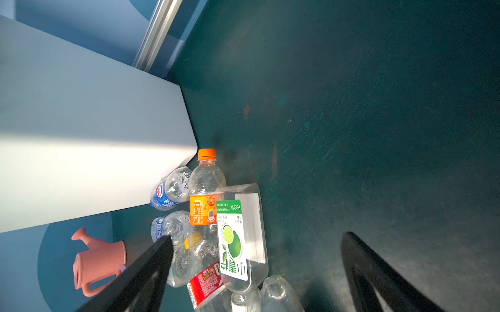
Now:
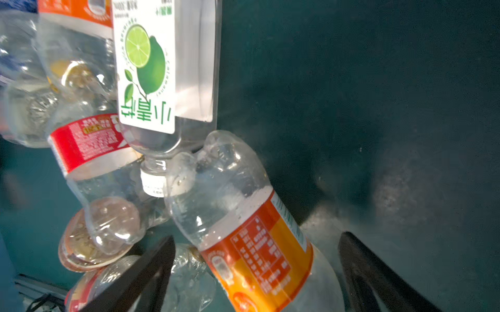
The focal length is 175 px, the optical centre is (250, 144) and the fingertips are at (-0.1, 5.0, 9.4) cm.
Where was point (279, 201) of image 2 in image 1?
out of view
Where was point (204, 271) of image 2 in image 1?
out of view
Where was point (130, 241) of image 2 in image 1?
out of view
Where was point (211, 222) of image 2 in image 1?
out of view
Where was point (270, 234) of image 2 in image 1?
out of view
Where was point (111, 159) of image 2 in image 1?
[215, 293]
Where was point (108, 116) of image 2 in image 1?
[213, 265]
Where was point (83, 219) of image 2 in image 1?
out of view
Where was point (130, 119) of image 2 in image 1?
[225, 270]
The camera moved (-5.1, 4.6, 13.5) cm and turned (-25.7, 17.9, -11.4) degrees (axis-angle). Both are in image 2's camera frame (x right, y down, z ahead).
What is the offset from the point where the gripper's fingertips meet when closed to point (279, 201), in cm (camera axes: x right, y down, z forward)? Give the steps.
Match in image 1: out of view, so can't triangulate
Depth ≈ 10.3 cm
Right of the camera ≈ 1.7 cm
Down from the camera ≈ 3.2 cm
From the fingertips = (right, down, depth) - fingertips = (1.7, 3.2, 10.3) - (-0.1, 5.0, 9.4) = (1.8, -1.8, 0.9) cm
Between the fingers? no
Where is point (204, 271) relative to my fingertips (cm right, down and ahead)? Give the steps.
Match in image 1: out of view, so can't triangulate
Depth ≈ 16.0 cm
Right of the camera ≈ -4.2 cm
Down from the camera ≈ 11.0 cm
From the fingertips = (right, down, depth) - fingertips = (-4.2, 11.0, 16.0) - (-0.1, 5.0, 9.4) = (-4.1, 6.0, 6.6) cm
Between the fingers? no
